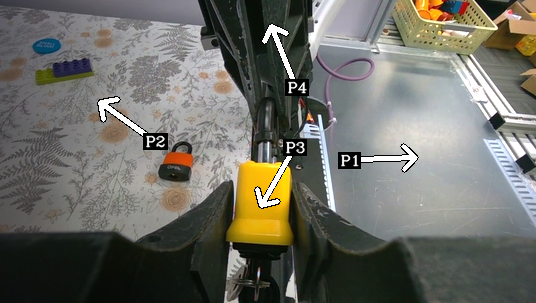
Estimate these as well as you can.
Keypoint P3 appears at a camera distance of 11.2 centimetres.
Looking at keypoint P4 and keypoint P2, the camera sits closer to keypoint P4.
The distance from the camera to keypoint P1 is 50.0 centimetres.
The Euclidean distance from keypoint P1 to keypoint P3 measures 47.5 centimetres.
